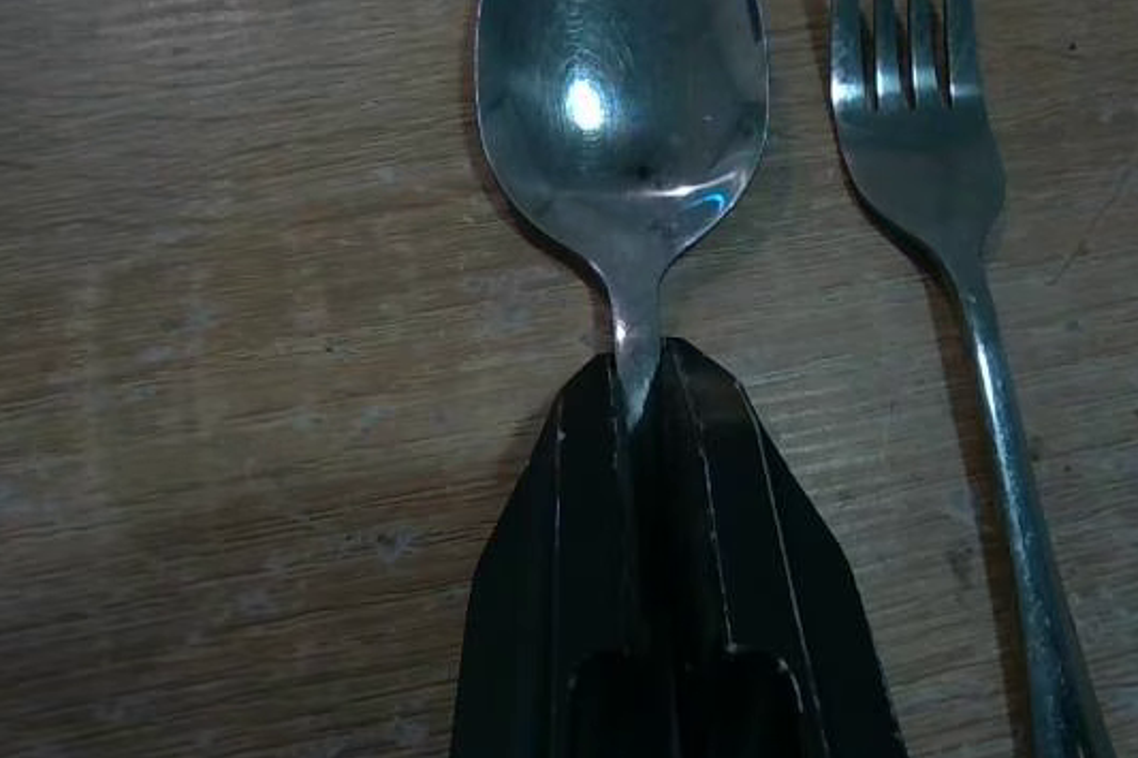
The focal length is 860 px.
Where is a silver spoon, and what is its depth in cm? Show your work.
Pixel: (618, 77)
Opposite edges: (475, 108), (767, 108)
Size in the image = 767 − 475 = 292 px
Real size ≈ 3.8 cm
Distance = focal length × real size / size in the image = 860 × 3.8 / 292 = 11.2 cm
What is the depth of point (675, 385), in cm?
9.3
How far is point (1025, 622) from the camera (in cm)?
10.1
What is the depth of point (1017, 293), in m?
0.120
